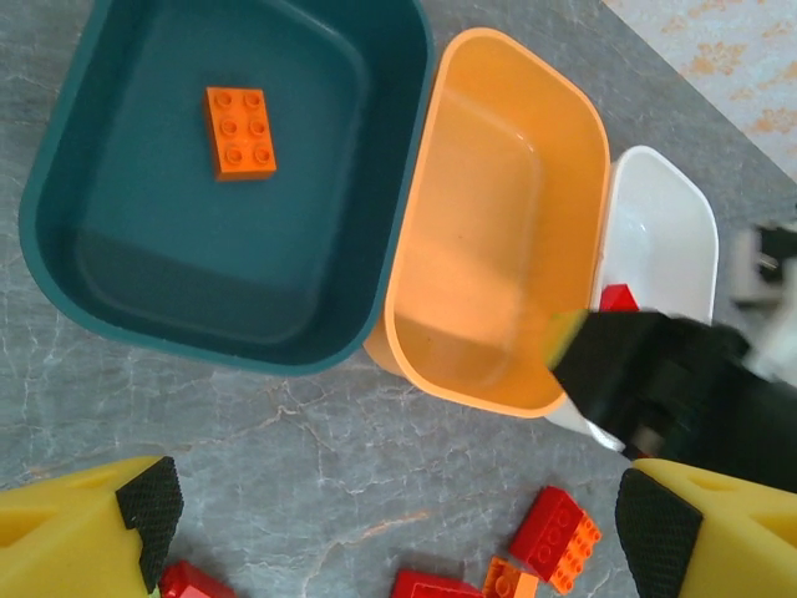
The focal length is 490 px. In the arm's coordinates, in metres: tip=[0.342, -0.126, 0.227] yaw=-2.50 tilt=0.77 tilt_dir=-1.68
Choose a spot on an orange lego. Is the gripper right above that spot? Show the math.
Orange lego: at (242, 150)
Where the gripper would land: (192, 391)
Error right in the picture ≈ 0.020 m
Error up in the picture ≈ 0.136 m
Picture right, in the arm's axes = (cos(yaw), sin(yaw)) = (cos(-2.50), sin(-2.50)) = (-0.801, -0.598)
Picture up, in the arm's axes = (-sin(yaw), cos(yaw)) = (0.598, -0.801)
Move = error right × picture right + error up × picture up = 0.020 × (-0.801, -0.598) + 0.136 × (0.598, -0.801) = (0.065, -0.121) m
Goal = tip + move = (0.342, -0.126) + (0.065, -0.121) = (0.407, -0.247) m
Length of the move = √(0.065² + (-0.121)²) = 0.137 m
Lined up (within 0.02 m)? 0.137 ≥ 0.02, so no
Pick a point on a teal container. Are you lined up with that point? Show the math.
Teal container: at (255, 274)
Where the gripper would land: (192, 391)
Error right in the picture ≈ 0.034 m
Error up in the picture ≈ 0.068 m
Picture right, in the arm's axes = (cos(yaw), sin(yaw)) = (cos(-2.50), sin(-2.50)) = (-0.801, -0.598)
Picture up, in the arm's axes = (-sin(yaw), cos(yaw)) = (0.598, -0.801)
Move = error right × picture right + error up × picture up = 0.034 × (-0.801, -0.598) + 0.068 × (0.598, -0.801) = (0.013, -0.075) m
Goal = tip + move = (0.342, -0.126) + (0.013, -0.075) = (0.355, -0.201) m
Length of the move = √(0.013² + (-0.075)²) = 0.076 m
Lined up (within 0.02 m)? 0.076 ≥ 0.02, so no
